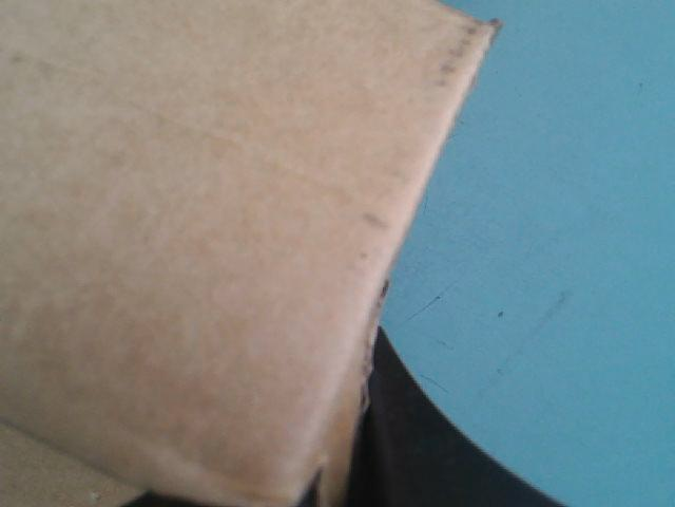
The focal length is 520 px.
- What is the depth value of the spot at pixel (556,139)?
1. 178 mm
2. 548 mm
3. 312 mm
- 3
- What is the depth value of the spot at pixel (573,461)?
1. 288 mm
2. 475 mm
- 1
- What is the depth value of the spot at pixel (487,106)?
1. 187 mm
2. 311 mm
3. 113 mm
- 2
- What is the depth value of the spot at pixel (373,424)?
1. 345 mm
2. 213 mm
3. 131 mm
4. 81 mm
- 4
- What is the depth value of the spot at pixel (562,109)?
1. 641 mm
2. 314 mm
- 2
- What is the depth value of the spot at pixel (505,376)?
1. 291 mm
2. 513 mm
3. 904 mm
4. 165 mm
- 1
